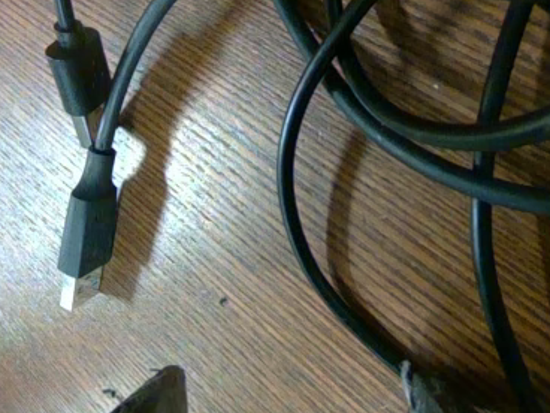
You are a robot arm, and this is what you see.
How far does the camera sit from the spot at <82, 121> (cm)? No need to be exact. Roughly 12 cm
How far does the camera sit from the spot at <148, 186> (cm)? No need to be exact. Roughly 14 cm
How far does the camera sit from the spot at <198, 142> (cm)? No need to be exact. Roughly 12 cm
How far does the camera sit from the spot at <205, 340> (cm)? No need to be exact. Roughly 13 cm
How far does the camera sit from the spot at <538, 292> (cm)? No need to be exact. Roughly 8 cm
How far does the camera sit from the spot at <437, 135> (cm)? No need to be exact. Roughly 8 cm
